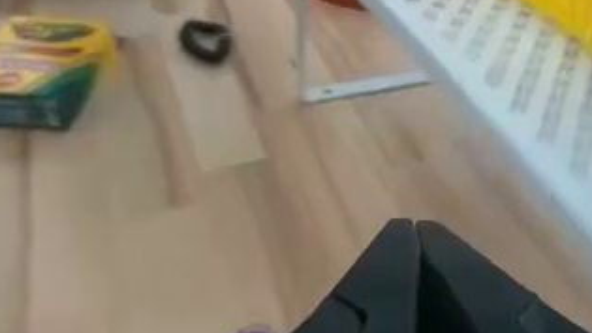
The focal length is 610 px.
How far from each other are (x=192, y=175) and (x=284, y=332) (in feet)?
0.403

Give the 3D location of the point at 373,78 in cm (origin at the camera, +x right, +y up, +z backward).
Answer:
(5.9, 6.6, -45.0)

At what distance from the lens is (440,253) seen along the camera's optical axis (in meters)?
0.088

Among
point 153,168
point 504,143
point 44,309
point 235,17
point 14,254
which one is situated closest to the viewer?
point 504,143

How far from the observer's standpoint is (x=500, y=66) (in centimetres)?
21.1

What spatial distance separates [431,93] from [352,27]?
11.1 cm

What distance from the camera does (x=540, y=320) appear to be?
6.6cm

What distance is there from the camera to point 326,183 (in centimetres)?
36.8

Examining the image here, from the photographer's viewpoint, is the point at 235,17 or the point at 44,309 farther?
the point at 235,17

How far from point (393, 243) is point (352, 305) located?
0.87 inches

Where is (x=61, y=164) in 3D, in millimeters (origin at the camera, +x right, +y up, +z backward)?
(-139, 2, -384)

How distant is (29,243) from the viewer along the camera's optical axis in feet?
1.104

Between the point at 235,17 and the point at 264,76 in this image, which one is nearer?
the point at 264,76

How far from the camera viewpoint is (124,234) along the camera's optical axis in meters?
0.340

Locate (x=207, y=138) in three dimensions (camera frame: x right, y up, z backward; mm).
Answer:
(-55, 19, -401)

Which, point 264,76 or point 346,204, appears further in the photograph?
point 264,76

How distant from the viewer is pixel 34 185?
37.0 cm

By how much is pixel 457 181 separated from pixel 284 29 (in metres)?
0.218

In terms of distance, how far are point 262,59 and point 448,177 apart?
181 millimetres

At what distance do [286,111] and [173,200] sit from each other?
10.6 cm

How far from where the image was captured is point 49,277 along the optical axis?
0.319 metres

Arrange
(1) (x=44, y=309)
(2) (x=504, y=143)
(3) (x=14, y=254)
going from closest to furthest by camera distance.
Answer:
(2) (x=504, y=143) → (1) (x=44, y=309) → (3) (x=14, y=254)

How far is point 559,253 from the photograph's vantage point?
0.323 metres
